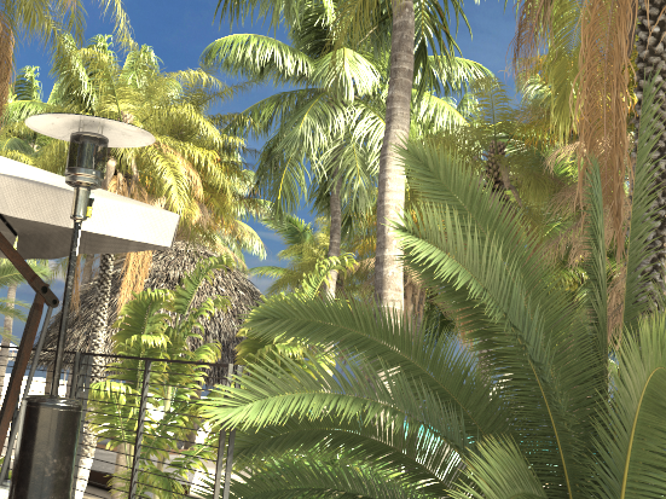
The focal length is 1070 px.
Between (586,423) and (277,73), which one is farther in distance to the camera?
(277,73)

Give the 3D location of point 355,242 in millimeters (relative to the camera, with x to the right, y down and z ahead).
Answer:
(826, -279, 39896)

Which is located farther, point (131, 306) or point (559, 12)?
point (131, 306)

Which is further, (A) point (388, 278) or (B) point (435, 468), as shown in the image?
(A) point (388, 278)

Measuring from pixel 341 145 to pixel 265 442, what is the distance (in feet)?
77.8

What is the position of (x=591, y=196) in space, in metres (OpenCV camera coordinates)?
(1.76, -0.37, 7.53)

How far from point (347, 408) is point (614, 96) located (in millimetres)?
3917

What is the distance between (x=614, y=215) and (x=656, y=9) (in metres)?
2.01

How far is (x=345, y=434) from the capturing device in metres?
7.46

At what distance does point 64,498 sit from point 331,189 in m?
26.6

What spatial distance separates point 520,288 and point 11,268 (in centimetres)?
1714

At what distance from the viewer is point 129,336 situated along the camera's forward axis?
15.1 m

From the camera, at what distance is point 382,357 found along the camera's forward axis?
23.0ft

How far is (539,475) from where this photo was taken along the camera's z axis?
687 cm

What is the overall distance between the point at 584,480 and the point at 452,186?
6.36ft

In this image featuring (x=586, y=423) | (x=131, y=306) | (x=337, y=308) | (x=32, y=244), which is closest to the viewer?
(x=586, y=423)

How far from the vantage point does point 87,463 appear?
22.5 m

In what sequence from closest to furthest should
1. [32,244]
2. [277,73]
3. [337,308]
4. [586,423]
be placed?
[586,423] → [337,308] → [32,244] → [277,73]

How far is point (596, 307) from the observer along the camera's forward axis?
7.09 m

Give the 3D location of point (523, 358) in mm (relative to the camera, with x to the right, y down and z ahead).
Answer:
(1153, 657, 6718)

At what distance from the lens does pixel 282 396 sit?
227 inches

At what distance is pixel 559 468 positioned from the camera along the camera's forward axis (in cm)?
667

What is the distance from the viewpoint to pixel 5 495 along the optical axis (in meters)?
6.64
